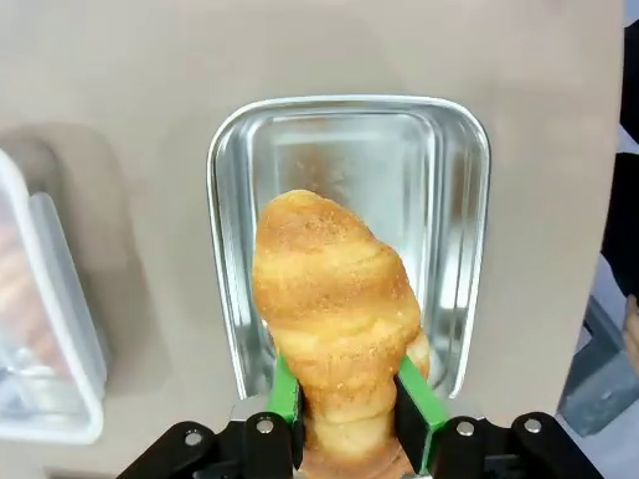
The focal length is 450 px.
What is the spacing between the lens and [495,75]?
0.759 ft

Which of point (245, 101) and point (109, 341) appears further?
point (109, 341)

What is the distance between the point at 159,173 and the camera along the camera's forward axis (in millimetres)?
243

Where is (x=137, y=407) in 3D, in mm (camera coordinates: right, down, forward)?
(-141, 127, 307)

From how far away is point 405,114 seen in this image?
0.235 m

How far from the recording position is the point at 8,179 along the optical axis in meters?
0.176

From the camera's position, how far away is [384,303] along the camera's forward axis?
4.78 inches

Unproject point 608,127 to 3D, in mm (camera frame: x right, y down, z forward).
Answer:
(188, -75, 245)

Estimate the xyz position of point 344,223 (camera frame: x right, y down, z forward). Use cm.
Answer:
(0.7, -0.4, 12.4)

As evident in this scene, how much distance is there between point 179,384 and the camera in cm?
30.0

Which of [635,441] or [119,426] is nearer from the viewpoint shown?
[119,426]

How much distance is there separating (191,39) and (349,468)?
0.700ft

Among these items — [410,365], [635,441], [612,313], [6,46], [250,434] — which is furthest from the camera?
[635,441]

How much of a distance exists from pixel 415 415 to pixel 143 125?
0.206m

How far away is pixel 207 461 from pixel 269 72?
0.193 meters

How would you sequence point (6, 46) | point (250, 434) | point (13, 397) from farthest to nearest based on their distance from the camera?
point (13, 397)
point (6, 46)
point (250, 434)

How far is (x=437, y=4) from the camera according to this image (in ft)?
0.708

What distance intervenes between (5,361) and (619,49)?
49.4 cm

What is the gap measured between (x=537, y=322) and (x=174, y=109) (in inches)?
11.06

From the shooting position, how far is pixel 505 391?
0.322m

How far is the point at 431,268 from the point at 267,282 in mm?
166

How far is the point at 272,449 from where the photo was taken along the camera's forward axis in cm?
9.1

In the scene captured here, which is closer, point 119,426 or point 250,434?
point 250,434
